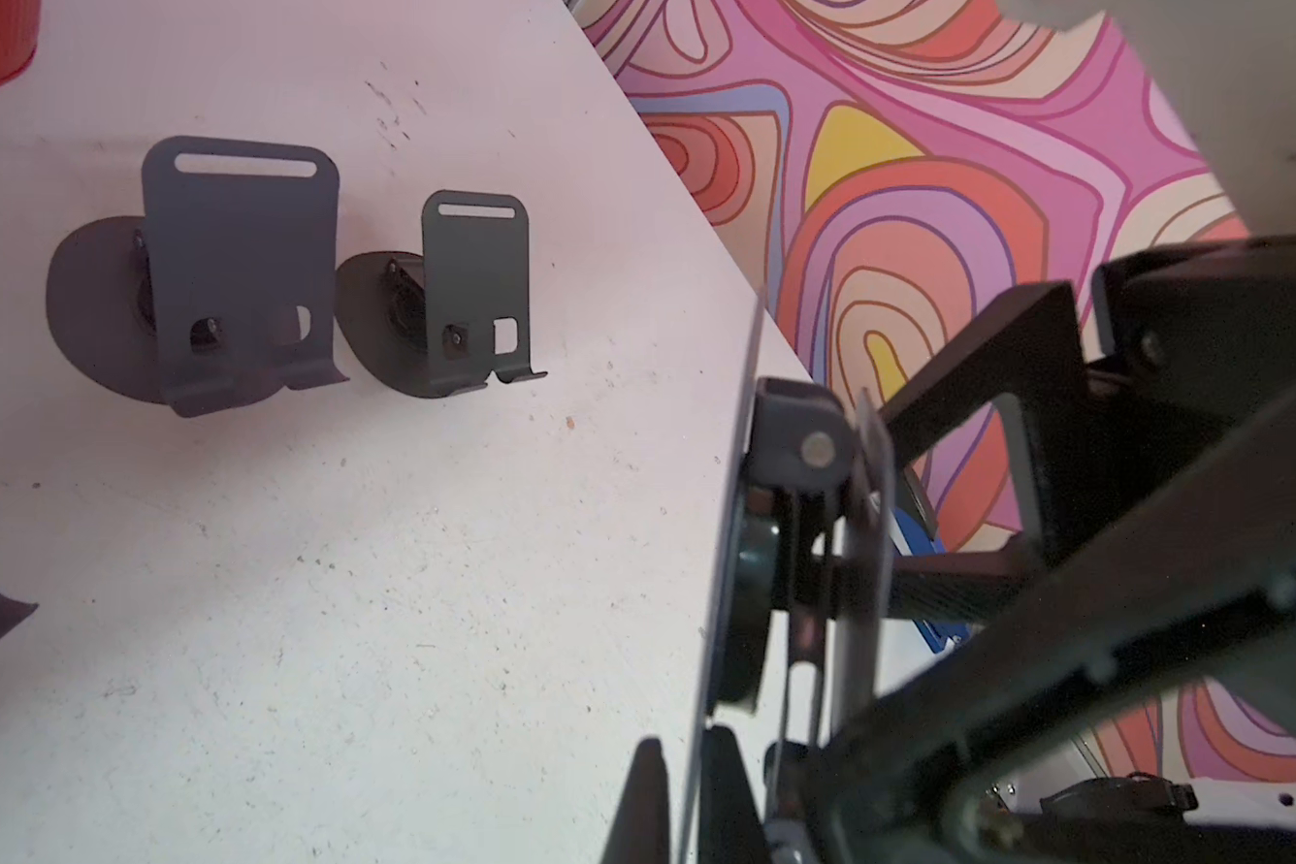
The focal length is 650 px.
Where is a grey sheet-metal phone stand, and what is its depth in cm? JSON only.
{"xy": [476, 240], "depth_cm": 29.5}
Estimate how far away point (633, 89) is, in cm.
70.8
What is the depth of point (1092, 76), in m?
0.503
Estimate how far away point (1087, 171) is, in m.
0.520
